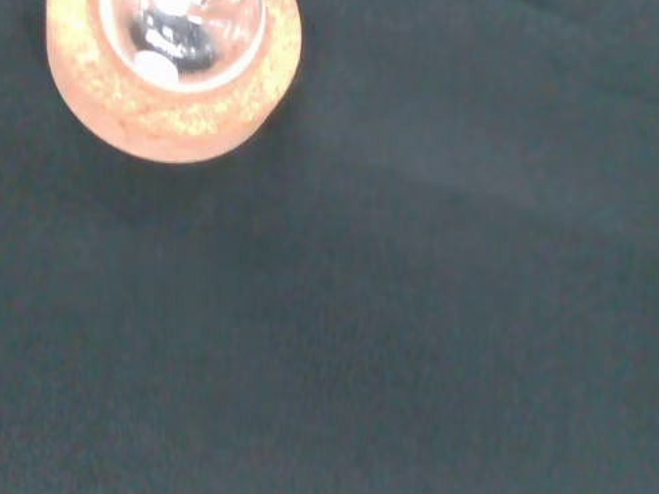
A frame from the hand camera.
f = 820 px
the spot at (276, 244) camera range: 28.9 centimeters
which farther the spot at (256, 16) vs the spot at (576, 78): The spot at (576, 78)
estimated depth of the spot at (279, 481): 27.6 centimeters
depth to the spot at (572, 410): 31.7 centimeters
the spot at (630, 419) camera range: 32.5 centimeters
the spot at (289, 228) distance to camera: 29.2 centimeters
